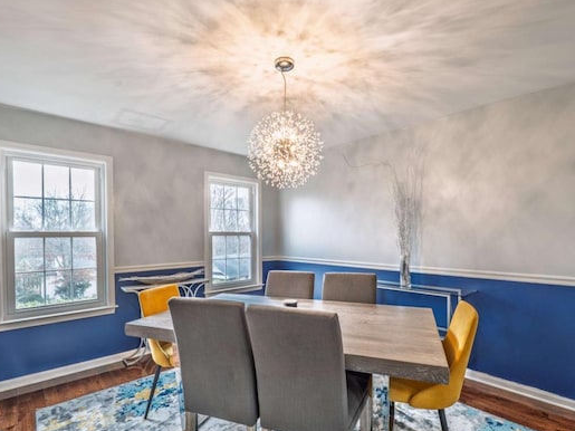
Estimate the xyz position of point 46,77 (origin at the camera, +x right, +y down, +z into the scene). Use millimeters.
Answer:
(-1664, -952, 2267)

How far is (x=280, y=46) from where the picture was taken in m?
1.91

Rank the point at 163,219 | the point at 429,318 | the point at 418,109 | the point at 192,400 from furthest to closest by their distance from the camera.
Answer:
the point at 163,219 → the point at 418,109 → the point at 429,318 → the point at 192,400

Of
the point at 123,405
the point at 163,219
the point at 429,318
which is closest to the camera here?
the point at 429,318

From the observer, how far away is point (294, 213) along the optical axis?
4671mm

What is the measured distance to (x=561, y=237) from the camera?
247cm

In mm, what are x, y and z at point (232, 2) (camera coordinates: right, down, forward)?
(-258, -1007, 1549)

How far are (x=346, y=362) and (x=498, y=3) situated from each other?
184cm

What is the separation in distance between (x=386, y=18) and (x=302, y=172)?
1.11 metres

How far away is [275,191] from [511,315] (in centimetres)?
322

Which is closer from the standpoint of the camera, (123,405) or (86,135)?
(123,405)

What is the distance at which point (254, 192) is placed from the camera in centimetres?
468

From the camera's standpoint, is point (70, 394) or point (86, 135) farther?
point (86, 135)

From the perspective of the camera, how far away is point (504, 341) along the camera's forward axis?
8.91 feet

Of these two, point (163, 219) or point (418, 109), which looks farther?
point (163, 219)

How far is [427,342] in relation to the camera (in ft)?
5.51

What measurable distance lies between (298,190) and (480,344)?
2749mm

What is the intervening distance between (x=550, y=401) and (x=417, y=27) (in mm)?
2821

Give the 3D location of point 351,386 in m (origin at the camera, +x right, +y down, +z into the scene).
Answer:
(0.34, 0.92, 1.75)

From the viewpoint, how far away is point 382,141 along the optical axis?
12.0ft

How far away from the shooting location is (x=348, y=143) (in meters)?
3.99

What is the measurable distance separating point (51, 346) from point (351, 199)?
334 centimetres

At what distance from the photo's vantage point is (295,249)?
4655 mm
